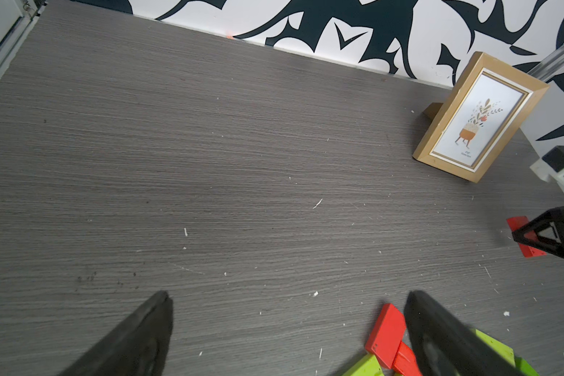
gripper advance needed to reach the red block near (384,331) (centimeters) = 11.7
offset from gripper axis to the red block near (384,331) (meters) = right 0.121, down 0.209
